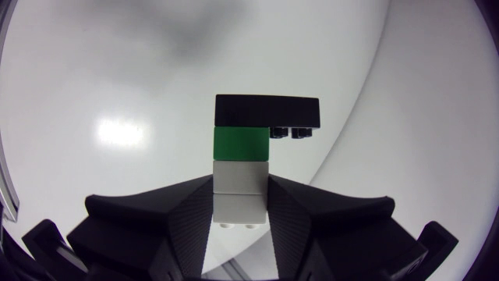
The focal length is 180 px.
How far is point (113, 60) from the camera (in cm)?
12.0
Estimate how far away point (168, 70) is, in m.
0.160
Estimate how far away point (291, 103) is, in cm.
10.3
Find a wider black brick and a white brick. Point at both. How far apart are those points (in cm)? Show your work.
Wider black brick: pixel (267, 110), depth: about 10.3 cm
White brick: pixel (240, 177), depth: about 10.1 cm
Offset across the image: about 4.2 cm
Depth offset = 10.3 - 10.1 = 0.2 cm
Distance = sqrt(offset across the image^2 + depth offset^2) = sqrt(4.2^2 + 0.2^2) = 4.2 cm
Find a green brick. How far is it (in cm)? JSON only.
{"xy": [242, 144], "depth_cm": 10.3}
